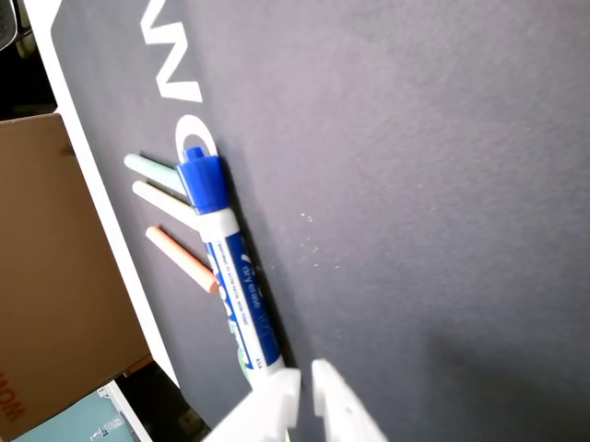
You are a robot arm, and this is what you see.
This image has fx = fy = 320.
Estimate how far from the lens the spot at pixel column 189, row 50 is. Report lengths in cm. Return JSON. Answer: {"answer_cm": 12.7}
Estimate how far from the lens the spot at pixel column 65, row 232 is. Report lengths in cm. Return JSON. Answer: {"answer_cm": 43.1}
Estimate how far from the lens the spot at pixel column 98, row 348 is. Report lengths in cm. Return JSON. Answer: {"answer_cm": 48.0}
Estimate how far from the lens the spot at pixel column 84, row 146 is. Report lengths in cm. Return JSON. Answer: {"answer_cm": 29.9}
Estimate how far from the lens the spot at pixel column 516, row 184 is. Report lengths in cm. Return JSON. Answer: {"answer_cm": 6.4}
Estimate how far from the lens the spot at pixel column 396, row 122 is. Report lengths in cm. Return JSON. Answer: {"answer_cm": 7.8}
